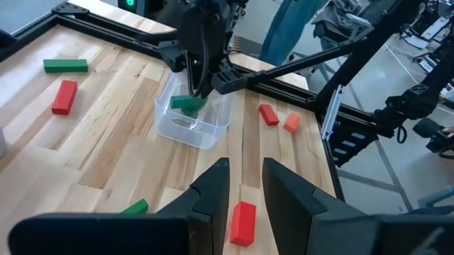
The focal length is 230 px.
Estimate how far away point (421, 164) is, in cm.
234.5
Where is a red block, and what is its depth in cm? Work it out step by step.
Location: (242, 222)
Endpoints: (231, 222), (254, 225)
Size in pixels = sqrt((254 - 231)**2 + (225 - 222)**2) = 23 px
Actual size ~ 3.7 cm
Distance = focal length * actual size / size in pixels = 230 * 3.7 / 23 = 37.0 cm
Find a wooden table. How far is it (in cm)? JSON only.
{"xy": [106, 142], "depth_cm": 40.0}
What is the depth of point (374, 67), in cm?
342.3
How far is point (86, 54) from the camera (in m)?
0.521
